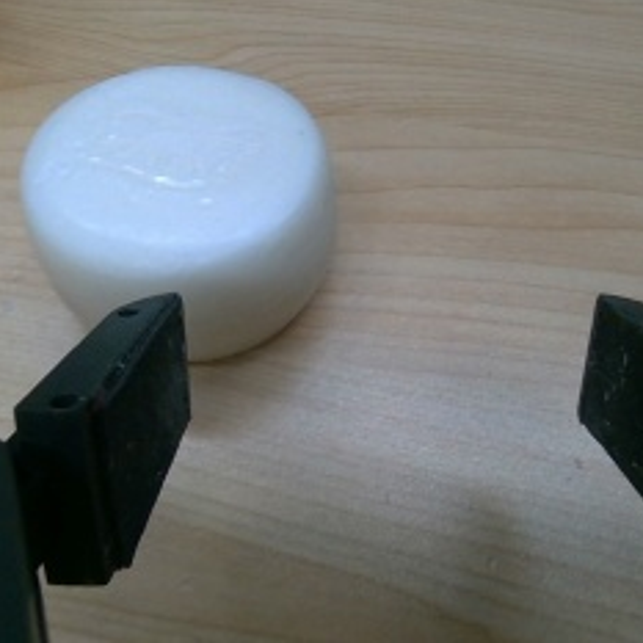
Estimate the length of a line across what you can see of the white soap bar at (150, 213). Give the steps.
Real size ≈ 6.0 cm
Opposite edges: (26, 213), (332, 213)
Size in pixels = 332 - 26 = 306 px
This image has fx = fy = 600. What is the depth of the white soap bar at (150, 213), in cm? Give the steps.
Distance = focal length * real size / size in pixels = 600 * 6.0 / 306 = 11.8 cm
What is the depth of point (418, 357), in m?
0.140
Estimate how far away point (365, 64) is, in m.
0.197
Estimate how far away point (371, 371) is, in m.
0.137
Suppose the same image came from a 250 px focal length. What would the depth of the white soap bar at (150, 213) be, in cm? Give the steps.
Distance = focal length * real size / size in pixels = 250 * 6.0 / 306 = 4.9 cm
